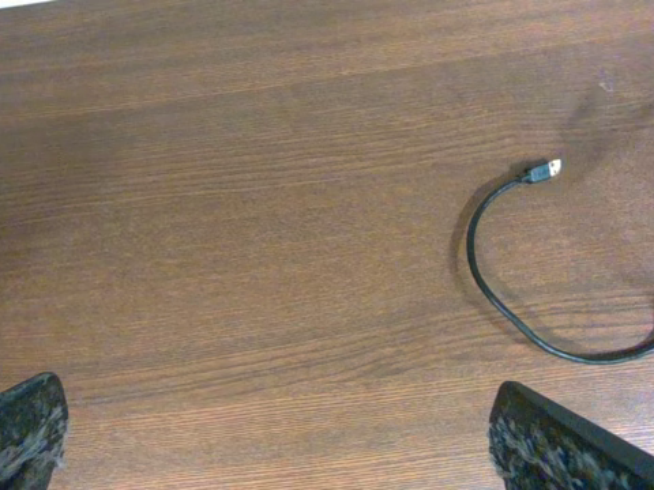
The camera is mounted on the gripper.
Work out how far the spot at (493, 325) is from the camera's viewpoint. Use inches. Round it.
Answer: Roughly 14 inches
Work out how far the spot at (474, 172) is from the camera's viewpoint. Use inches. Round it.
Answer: Roughly 16 inches
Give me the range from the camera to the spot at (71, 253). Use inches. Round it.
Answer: Roughly 15 inches
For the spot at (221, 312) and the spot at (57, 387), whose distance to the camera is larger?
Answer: The spot at (221, 312)
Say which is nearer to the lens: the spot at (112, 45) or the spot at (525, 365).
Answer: The spot at (525, 365)
